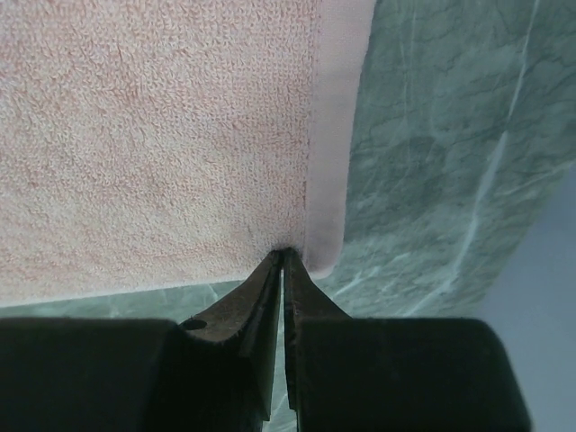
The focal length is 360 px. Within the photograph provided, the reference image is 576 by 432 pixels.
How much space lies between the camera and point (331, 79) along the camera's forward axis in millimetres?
102

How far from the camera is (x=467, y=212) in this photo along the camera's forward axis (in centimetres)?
15.4

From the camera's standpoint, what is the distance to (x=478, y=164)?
13.5 centimetres

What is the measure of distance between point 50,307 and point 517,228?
0.697 feet

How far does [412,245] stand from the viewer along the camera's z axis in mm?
163

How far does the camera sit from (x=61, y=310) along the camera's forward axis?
0.147 meters

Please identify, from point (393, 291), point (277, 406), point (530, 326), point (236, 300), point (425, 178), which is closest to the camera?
point (277, 406)

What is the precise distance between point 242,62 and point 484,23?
6.9 centimetres

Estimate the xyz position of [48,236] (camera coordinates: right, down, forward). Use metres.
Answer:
(-0.084, 0.007, 0.118)

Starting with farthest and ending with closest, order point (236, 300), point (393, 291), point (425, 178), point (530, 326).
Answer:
1. point (530, 326)
2. point (393, 291)
3. point (425, 178)
4. point (236, 300)

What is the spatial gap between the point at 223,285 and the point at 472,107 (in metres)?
0.119

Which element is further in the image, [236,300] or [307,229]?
[307,229]

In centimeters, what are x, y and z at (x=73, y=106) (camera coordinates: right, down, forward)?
(-5.9, -2.8, 9.3)

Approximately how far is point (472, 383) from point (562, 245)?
196 mm

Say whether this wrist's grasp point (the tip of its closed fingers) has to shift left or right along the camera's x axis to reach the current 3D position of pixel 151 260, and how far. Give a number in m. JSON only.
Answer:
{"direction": "left", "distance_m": 0.050}

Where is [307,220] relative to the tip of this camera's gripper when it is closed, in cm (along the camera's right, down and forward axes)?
(1.0, -1.6, -1.2)

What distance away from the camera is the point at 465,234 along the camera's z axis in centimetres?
16.4

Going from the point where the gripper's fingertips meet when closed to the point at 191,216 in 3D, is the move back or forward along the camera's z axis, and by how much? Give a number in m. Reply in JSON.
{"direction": "back", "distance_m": 0.024}

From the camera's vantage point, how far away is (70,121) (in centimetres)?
9.5

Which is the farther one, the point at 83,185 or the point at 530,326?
the point at 530,326

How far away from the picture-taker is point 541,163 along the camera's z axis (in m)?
0.141

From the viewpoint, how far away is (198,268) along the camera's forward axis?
0.471ft

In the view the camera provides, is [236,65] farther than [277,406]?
Yes

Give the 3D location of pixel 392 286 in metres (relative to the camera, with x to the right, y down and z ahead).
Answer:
(0.051, 0.037, 0.183)

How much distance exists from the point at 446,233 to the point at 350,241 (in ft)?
0.153

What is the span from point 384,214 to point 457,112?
0.155ft

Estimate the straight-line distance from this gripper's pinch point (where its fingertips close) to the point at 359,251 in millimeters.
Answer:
35
